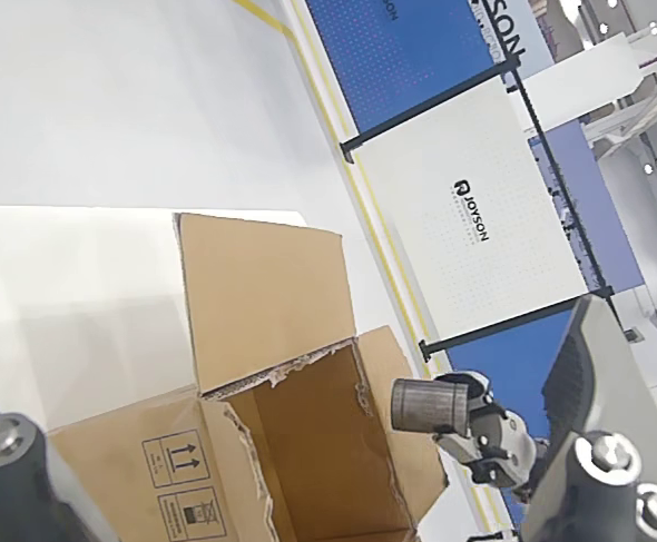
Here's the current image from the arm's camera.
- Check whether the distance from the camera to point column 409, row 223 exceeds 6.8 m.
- No
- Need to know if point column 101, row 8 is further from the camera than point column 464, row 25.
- No
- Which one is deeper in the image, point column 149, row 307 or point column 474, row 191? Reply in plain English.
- Point column 474, row 191 is more distant.
